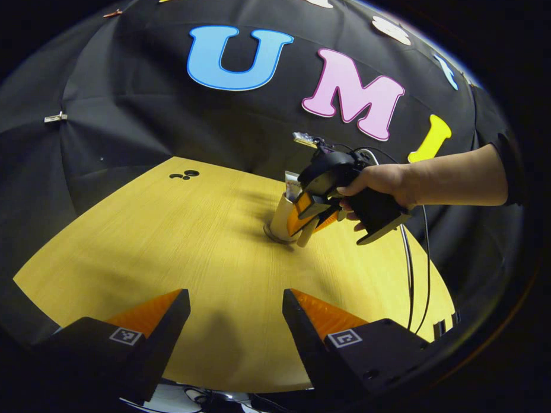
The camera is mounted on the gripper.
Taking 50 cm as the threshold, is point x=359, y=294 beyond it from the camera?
No
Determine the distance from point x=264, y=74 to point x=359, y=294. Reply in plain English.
About 70.4 cm.
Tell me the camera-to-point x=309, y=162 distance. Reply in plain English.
Close to 68.7 cm.
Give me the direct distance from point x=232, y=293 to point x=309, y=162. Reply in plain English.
57.9 cm or so.
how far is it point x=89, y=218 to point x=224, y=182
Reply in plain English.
42.3 cm
